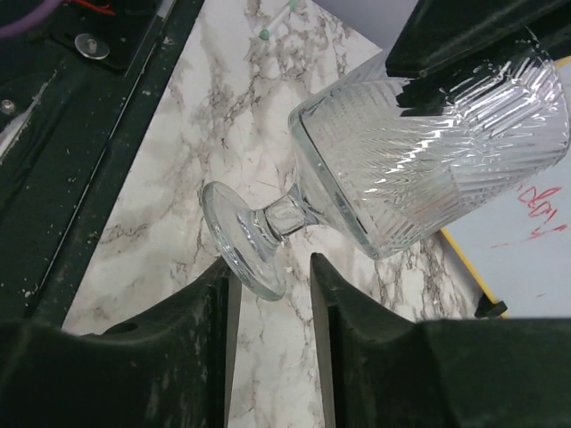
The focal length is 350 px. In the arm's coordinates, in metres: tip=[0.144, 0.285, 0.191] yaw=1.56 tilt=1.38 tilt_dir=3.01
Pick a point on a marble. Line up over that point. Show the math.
Marble: at (219, 127)
Spot straight below the gripper: (274, 262)
Error right in the image: about 0.024 m, after correcting for the viewing angle (in raw pixels, the point is left of the landing spot)
Error up in the image: about 0.216 m
Image right, in the arm's axes = (cos(yaw), sin(yaw)) = (cos(1.56), sin(1.56)) = (0.011, 1.000)
Image up, in the arm's axes = (-sin(yaw), cos(yaw)) = (-1.000, 0.011)
Move = error right * image right + error up * image up = 0.024 * (0.011, 1.000) + 0.216 * (-1.000, 0.011) = (-0.216, 0.026) m
New position = tip + move = (0.144, 0.285) + (-0.216, 0.026) = (-0.072, 0.311) m
Distance to move = sqrt((-0.216)^2 + 0.026^2) = 0.218 m
Already lined up (within 0.02 m)? 0.218 >= 0.02, so no
